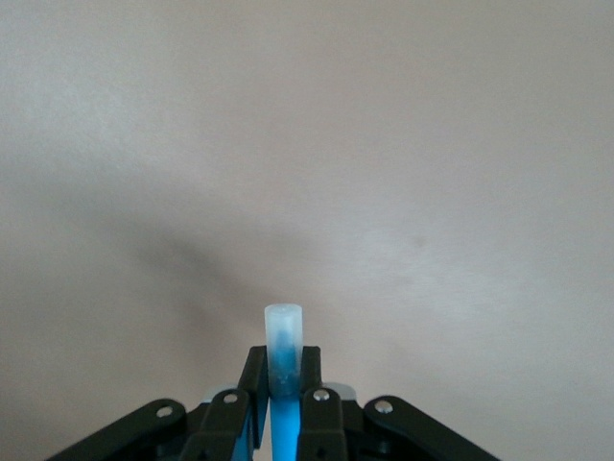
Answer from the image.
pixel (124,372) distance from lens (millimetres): 299
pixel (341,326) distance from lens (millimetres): 305
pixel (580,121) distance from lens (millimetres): 314
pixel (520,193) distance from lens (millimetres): 311
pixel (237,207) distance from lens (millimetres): 305
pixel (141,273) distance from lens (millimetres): 302
